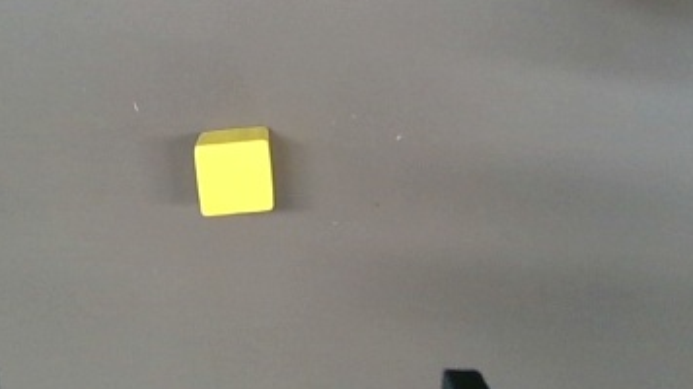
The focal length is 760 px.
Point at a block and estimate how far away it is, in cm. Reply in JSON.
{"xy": [234, 172], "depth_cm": 50.6}
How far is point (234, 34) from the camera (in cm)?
53.7
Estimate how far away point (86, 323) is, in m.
0.58
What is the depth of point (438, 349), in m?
0.58
